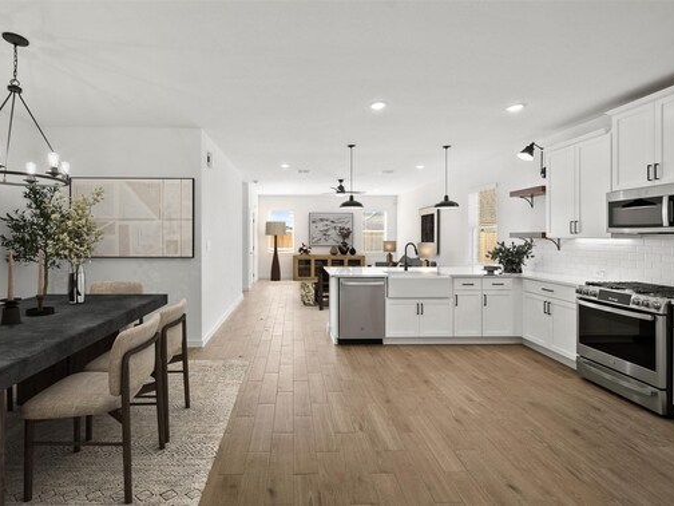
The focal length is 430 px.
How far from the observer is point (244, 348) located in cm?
503

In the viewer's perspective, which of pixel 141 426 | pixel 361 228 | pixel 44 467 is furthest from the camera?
pixel 361 228

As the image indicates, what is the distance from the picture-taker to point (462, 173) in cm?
797

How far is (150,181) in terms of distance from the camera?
498cm

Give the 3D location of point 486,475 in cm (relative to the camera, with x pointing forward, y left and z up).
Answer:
(245, -82, -123)

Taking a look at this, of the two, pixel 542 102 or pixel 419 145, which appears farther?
pixel 419 145

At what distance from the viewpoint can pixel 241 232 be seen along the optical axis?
8959mm

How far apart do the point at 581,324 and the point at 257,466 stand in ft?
10.6

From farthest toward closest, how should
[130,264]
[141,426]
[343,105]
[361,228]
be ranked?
[361,228]
[130,264]
[343,105]
[141,426]

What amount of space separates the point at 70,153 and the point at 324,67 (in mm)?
3417

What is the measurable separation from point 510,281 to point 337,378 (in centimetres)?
260

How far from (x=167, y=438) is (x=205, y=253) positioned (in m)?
2.91

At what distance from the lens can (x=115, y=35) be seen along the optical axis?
2.74 meters

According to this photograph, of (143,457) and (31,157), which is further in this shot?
(31,157)

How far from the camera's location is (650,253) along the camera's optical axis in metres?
4.19

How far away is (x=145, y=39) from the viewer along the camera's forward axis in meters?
2.80

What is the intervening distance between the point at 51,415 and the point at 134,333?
534mm

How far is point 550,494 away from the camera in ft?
7.53

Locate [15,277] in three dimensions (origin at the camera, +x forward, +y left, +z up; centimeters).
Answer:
(457, 357, -27)

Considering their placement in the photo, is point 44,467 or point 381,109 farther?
point 381,109

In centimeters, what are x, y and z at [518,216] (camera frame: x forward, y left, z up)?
(604, -243, 50)

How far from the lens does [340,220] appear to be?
1277 centimetres

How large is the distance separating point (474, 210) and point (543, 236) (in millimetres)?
2399
